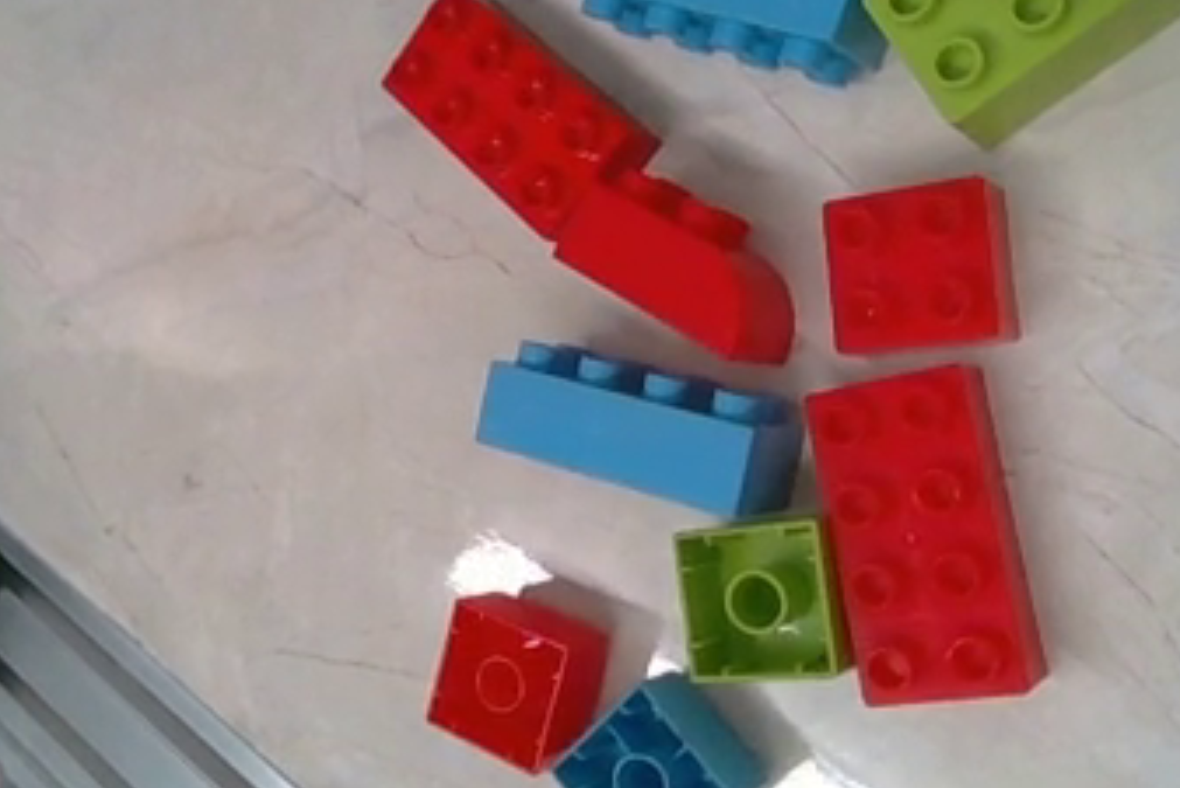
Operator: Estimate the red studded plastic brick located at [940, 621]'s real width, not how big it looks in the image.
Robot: 1.3 inches
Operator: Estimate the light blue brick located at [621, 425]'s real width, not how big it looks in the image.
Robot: 1.0 inches
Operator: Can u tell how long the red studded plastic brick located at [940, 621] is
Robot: 2.5 inches
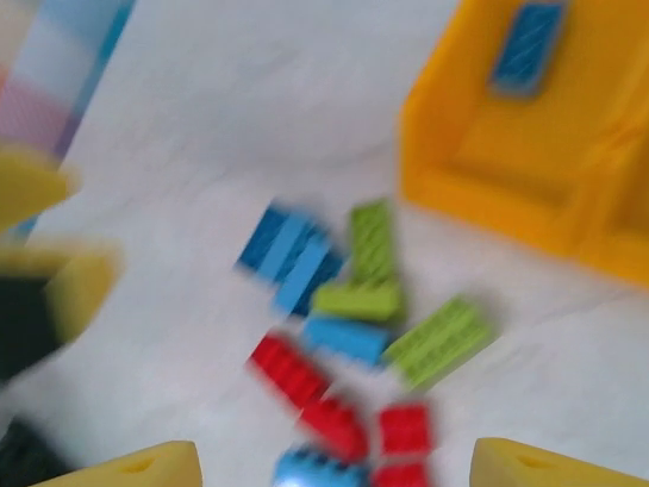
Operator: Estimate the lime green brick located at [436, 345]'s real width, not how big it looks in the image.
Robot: 1.3 inches
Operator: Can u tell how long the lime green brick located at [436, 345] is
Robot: 2.4 inches
